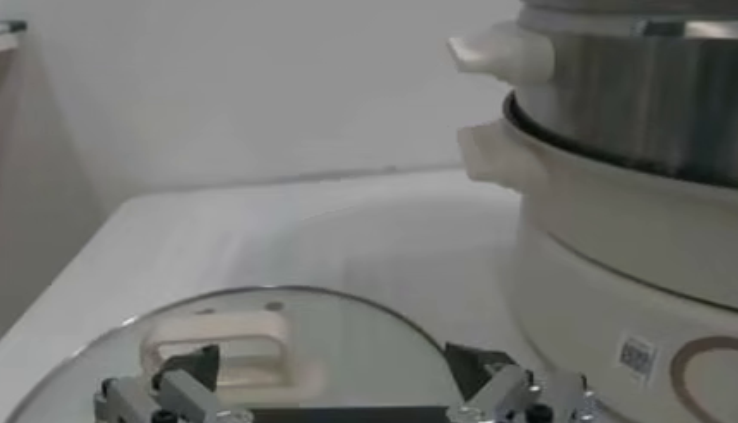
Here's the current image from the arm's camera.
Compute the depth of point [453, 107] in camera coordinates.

0.667m.

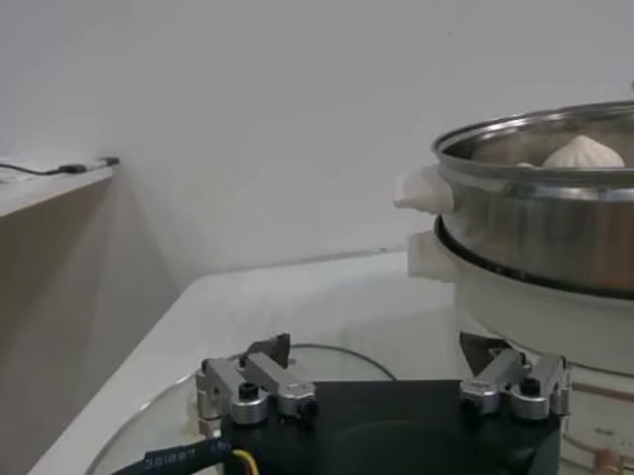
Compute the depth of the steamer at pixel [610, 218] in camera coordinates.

0.207m.

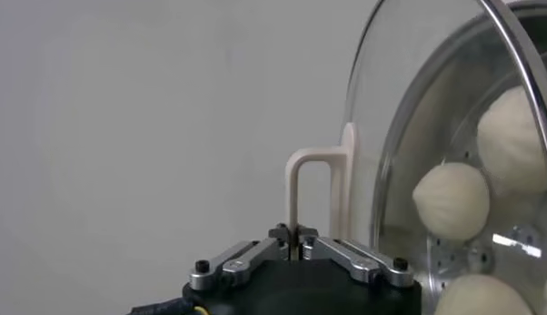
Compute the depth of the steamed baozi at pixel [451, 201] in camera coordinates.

0.272m.

